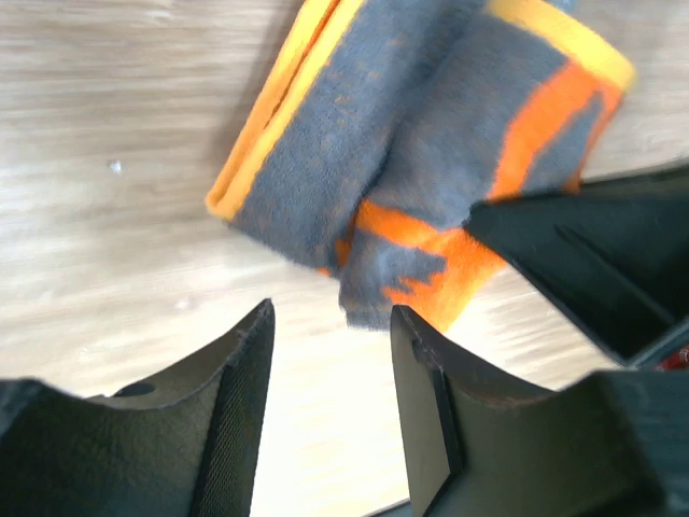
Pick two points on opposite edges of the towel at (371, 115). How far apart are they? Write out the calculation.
Actual span ≈ 10.2 cm
Edge pixels: (275, 64), (520, 194)
Span in the image = √((520 - 275)² + (194 - 64)²) = 277 px
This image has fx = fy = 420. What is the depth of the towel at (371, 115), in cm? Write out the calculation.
Depth = focal length × actual span / span in the image = 420 × 10.2 / 277 = 15.5 cm
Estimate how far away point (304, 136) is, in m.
0.16
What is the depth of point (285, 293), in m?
0.20
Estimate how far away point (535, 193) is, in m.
0.16
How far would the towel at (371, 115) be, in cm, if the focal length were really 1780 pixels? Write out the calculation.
Depth = focal length × actual span / span in the image = 1780 × 10.2 / 277 = 65.5 cm
